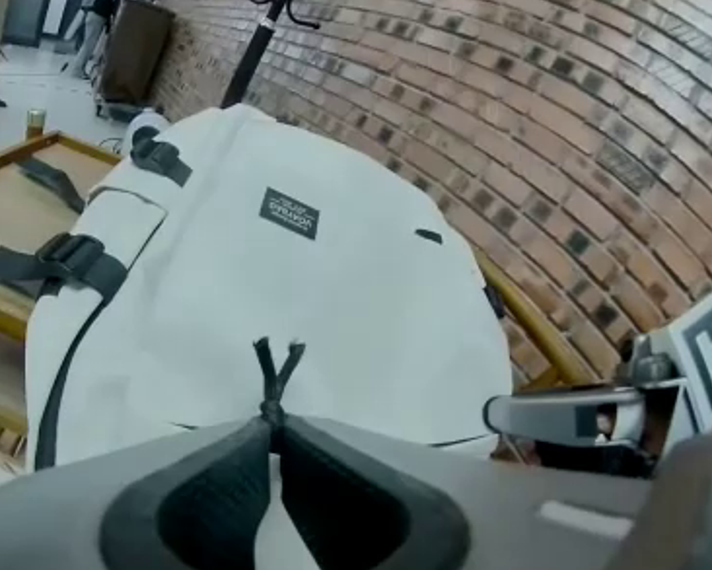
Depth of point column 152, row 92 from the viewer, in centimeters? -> Roughly 192.5 cm.
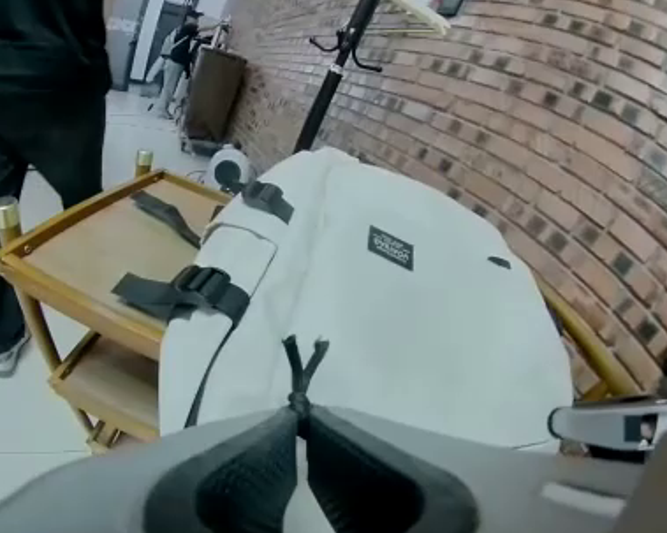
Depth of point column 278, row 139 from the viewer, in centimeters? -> Roughly 164.9 cm.
